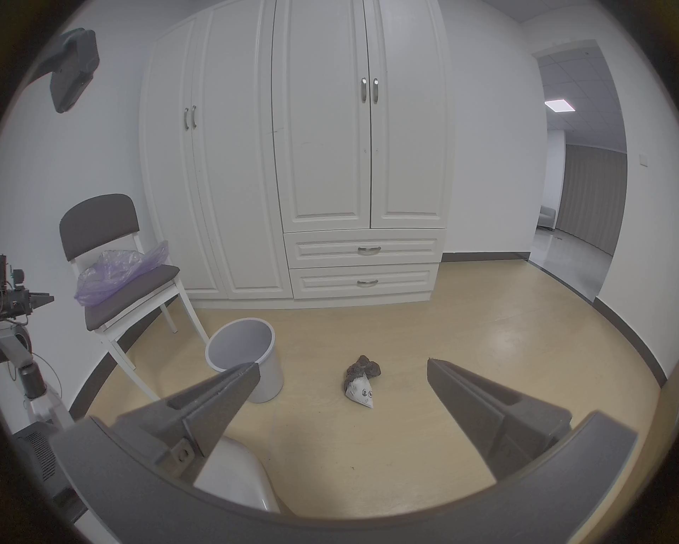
I'd like the distance from the camera to point (x=195, y=137). 57.2 cm.
What's the distance from my viewpoint to point (x=457, y=196)? 127.6 cm.
Tell me the distance between the camera and point (x=464, y=234). 142.8 cm.
What's the z-distance of point (x=456, y=256) from the camera? 150.4 cm.
I'm checking: point (x=425, y=335) further than 40 cm from the camera? Yes.
Quick one: point (x=362, y=140) nearer the lens than point (x=261, y=431)? No.
